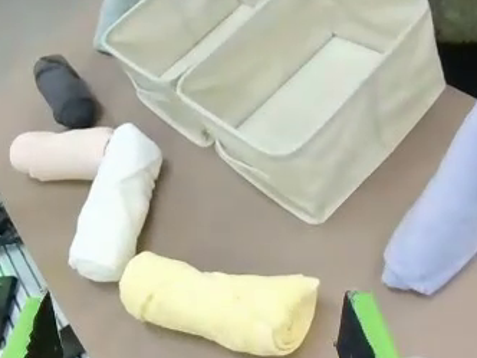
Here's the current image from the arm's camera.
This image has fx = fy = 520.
(1) In a horizontally mirrored copy of this shot, the yellow roll seen at (252, 314) sits on which side of the white roll seen at (111, 217), right or left?
Solution: left
(2) Suppose the yellow roll seen at (252, 314) and the white roll seen at (111, 217) trade spots. Would the yellow roll seen at (252, 314) then be the one farther right in the image?
Solution: no
(3) If the items were numbered upward starting from the bottom of the picture, which of the white roll seen at (111, 217) or the yellow roll seen at (252, 314) gets the larger number?
Solution: the white roll
